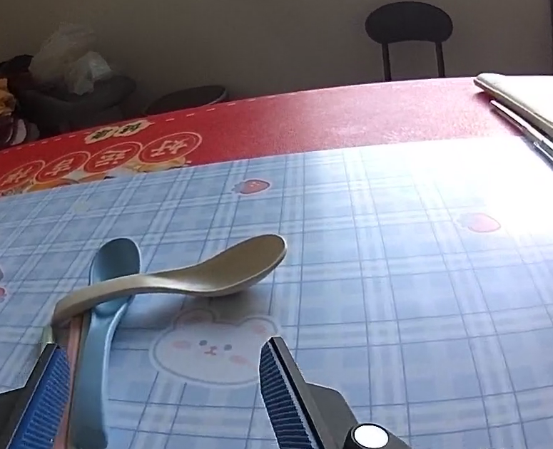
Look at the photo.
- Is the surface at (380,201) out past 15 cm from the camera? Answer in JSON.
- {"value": true}
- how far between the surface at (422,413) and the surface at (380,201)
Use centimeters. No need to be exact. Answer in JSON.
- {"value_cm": 17}
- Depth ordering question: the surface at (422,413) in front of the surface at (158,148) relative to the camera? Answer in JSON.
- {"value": true}
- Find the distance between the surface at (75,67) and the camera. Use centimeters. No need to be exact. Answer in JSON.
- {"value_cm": 102}
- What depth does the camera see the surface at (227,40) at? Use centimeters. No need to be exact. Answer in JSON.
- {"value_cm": 120}
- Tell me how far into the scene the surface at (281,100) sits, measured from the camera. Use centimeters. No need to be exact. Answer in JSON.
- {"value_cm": 55}
